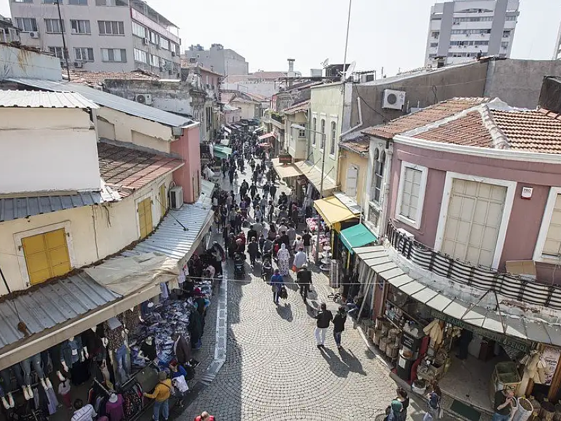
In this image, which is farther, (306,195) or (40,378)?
(306,195)

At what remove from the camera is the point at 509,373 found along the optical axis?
9.48 meters

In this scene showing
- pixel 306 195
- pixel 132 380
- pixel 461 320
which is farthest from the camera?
pixel 306 195

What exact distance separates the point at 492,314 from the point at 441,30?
76.3 metres

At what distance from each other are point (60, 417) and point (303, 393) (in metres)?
6.36

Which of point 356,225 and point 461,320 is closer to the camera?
point 461,320

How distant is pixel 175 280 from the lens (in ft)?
35.2

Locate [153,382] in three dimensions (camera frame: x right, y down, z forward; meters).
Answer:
(-3.45, 4.69, 10.03)

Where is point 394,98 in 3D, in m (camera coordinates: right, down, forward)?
(5.29, -5.18, 16.44)

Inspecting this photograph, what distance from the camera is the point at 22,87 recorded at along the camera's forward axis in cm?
1202

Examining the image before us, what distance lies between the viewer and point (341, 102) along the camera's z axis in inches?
685

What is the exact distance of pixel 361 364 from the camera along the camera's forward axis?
11648 millimetres

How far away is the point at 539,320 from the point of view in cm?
827

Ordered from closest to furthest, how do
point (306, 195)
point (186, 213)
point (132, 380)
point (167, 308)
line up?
point (132, 380) → point (167, 308) → point (186, 213) → point (306, 195)

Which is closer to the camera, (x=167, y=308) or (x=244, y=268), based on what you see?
(x=167, y=308)

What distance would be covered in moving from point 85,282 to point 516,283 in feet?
35.2

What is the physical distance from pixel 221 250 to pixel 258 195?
8.82 metres

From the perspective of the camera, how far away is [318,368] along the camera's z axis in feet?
37.4

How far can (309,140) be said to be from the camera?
25.1 metres

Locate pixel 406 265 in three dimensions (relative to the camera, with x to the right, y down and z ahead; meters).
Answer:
(3.69, 1.59, 10.42)

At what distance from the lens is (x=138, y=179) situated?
36.8 feet

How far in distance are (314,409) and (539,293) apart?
252 inches

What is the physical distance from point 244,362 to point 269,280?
5.38 metres
